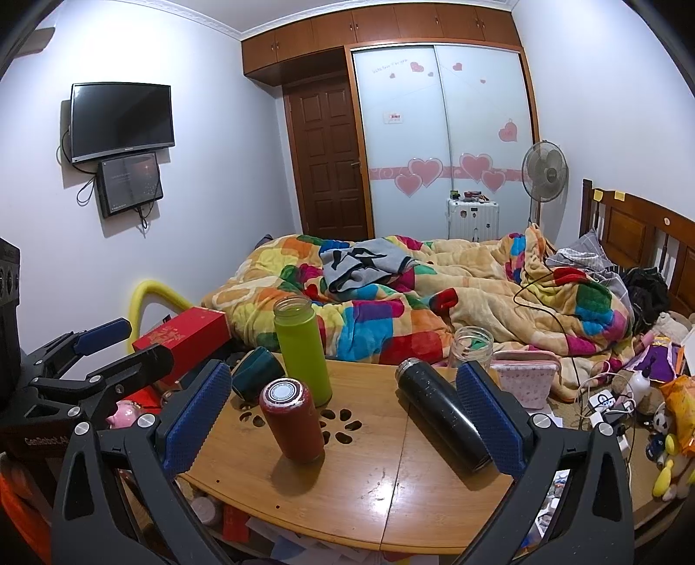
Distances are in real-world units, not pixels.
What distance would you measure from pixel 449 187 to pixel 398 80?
1.019m

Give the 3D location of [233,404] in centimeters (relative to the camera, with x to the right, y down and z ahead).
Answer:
(-19.5, 21.0, 43.0)

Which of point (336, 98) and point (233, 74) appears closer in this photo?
point (233, 74)

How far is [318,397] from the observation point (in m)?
0.409

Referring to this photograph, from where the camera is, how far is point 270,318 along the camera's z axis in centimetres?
75.4

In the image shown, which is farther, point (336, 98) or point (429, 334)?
point (336, 98)

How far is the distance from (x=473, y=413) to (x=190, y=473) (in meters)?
0.411

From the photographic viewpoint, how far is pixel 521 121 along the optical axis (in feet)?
5.011

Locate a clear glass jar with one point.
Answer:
[471,348]

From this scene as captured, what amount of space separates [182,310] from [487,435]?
68.99 inches

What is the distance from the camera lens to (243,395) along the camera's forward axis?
1.357 ft

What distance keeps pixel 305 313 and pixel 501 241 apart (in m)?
1.026

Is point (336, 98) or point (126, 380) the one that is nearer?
point (126, 380)

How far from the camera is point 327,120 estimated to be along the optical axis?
249.4cm

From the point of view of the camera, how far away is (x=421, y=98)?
1722mm

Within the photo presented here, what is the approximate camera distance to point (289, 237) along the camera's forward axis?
132.8 centimetres

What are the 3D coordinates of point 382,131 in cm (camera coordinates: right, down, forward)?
(34.5, -131.6, 194.9)

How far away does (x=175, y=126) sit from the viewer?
50.43 inches
